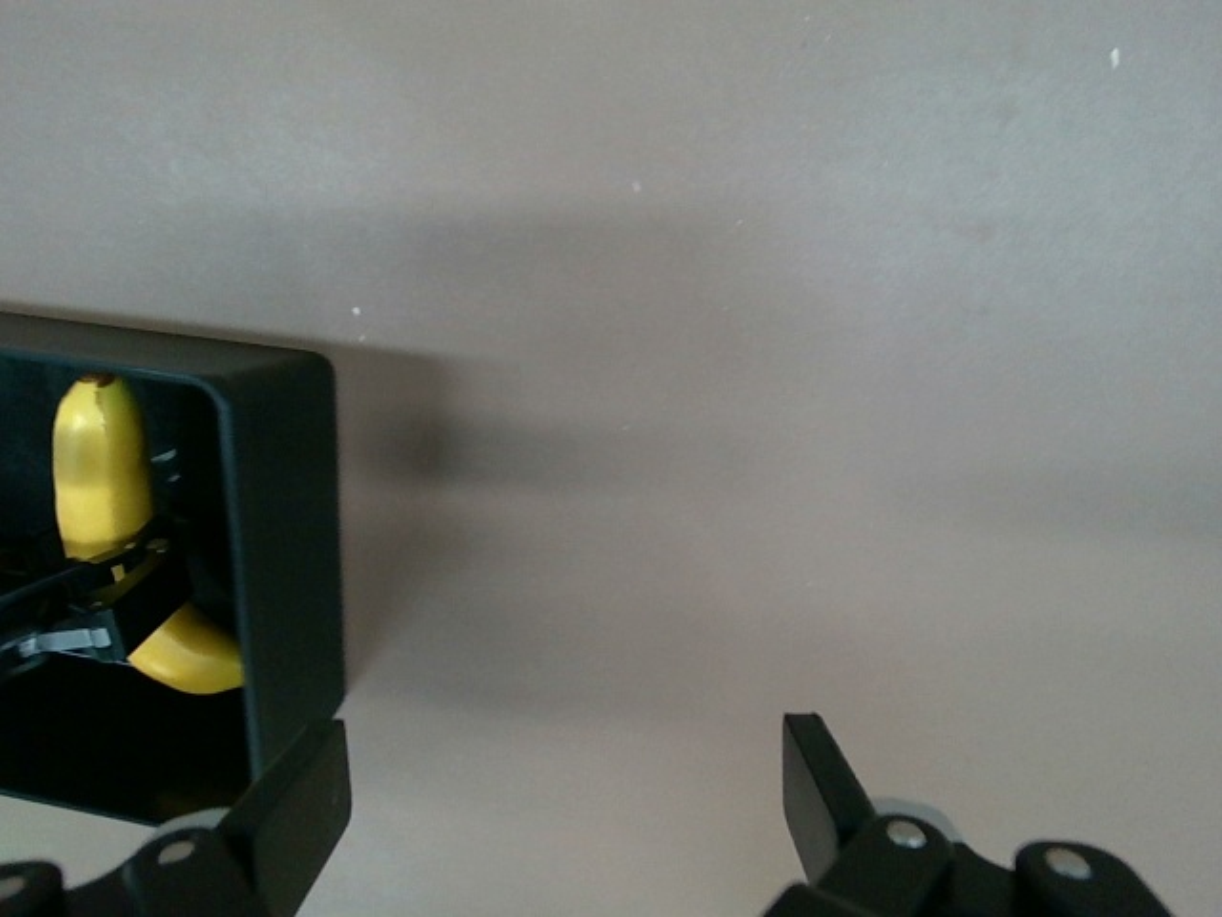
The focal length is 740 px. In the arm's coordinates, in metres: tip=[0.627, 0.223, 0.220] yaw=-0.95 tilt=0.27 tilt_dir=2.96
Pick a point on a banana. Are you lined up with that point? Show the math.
Banana: at (100, 453)
Spot straight below the gripper: (673, 452)
Offset right in the image ≈ -0.259 m
Offset up in the image ≈ 0.011 m
Image right, in the arm's axes = (cos(yaw), sin(yaw)) = (cos(-0.95), sin(-0.95)) = (0.582, -0.813)
Image up, in the arm's axes = (-sin(yaw), cos(yaw)) = (0.813, 0.582)
Move = offset right × image right + offset up × image up = -0.259 × (0.582, -0.813) + 0.011 × (0.813, 0.582) = (-0.142, 0.217) m
Goal = tip + move = (0.627, 0.223) + (-0.142, 0.217) = (0.485, 0.440) m
Length of the move = √((-0.142)² + 0.217²) = 0.259 m
Lined up (within 0.02 m)? 0.259 ≥ 0.02, so no
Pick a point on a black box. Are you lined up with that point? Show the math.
Black box: at (104, 740)
Spot straight below the gripper: (673, 452)
Offset right in the image ≈ -0.318 m
Offset up in the image ≈ -0.166 m
Image right, in the arm's axes = (cos(yaw), sin(yaw)) = (cos(-0.95), sin(-0.95)) = (0.582, -0.813)
Image up, in the arm's axes = (-sin(yaw), cos(yaw)) = (0.813, 0.582)
Move = offset right × image right + offset up × image up = -0.318 × (0.582, -0.813) + (-0.166) × (0.813, 0.582) = (-0.320, 0.162) m
Goal = tip + move = (0.627, 0.223) + (-0.320, 0.162) = (0.307, 0.385) m
Length of the move = √((-0.320)² + 0.162²) = 0.359 m
Lined up (within 0.02 m)? 0.359 ≥ 0.02, so no
